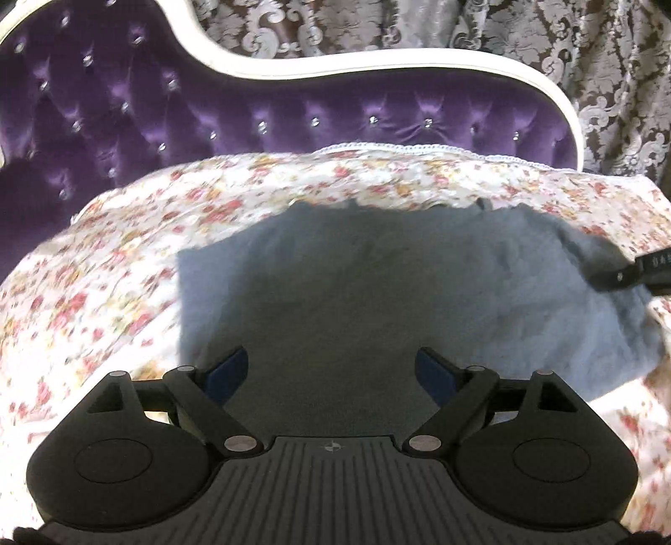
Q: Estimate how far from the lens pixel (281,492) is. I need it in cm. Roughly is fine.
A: 4 cm
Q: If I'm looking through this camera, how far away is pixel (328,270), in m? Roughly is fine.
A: 0.25 m
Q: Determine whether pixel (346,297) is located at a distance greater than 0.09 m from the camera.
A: yes
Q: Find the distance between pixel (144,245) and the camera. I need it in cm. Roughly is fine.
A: 29 cm
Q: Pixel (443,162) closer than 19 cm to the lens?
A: no
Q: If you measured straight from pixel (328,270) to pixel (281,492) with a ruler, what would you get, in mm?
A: 207 mm
